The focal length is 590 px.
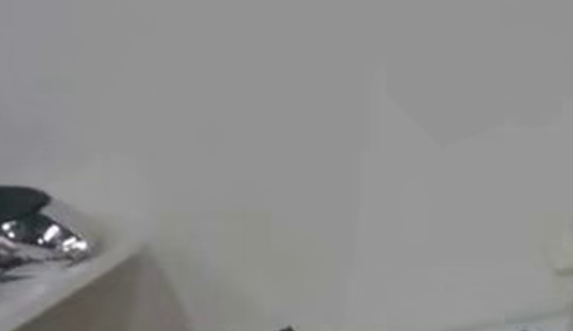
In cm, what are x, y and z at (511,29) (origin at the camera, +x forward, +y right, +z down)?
(64.6, 25.5, -15.5)

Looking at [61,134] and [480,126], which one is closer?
[480,126]

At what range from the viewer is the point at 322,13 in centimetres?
69.6

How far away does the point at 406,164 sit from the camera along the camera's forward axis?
697 mm

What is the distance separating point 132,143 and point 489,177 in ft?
1.443

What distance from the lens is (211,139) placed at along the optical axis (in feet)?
2.460

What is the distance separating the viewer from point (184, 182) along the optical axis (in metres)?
0.766

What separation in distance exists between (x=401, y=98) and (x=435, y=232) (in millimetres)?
168

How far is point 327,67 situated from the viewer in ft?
2.306

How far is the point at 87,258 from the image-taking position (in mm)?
722

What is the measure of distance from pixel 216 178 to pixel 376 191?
19.9cm

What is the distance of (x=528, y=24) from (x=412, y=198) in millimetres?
242

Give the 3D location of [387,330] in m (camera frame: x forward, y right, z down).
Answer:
(0.730, 0.128, 0.208)

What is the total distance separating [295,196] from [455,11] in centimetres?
28.9

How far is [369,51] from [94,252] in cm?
39.7

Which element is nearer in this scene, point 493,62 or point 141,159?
point 493,62

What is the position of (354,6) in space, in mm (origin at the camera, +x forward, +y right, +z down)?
(686, 81, -182)

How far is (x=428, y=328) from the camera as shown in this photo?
0.716 m

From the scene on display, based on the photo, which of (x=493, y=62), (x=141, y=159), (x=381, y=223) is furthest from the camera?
(x=141, y=159)

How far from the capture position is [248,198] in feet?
2.458

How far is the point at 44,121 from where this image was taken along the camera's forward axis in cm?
79.7

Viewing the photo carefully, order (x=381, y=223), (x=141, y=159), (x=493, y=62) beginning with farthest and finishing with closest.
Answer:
(x=141, y=159), (x=381, y=223), (x=493, y=62)

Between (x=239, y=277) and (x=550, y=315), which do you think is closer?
(x=550, y=315)
